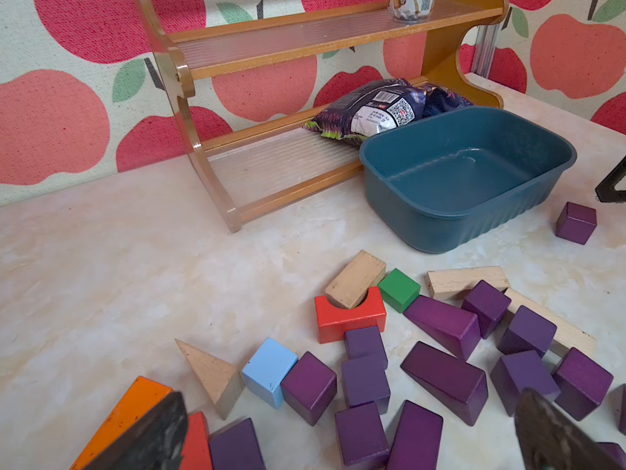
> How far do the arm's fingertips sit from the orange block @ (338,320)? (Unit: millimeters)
173
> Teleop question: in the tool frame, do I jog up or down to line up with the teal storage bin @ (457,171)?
down
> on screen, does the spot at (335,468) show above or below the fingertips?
Below
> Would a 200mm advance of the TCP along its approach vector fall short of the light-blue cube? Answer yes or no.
No
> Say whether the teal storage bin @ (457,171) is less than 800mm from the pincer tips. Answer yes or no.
Yes
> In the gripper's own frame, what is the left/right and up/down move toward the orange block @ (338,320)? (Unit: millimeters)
left by 7, down by 101
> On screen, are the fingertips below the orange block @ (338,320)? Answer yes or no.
Yes
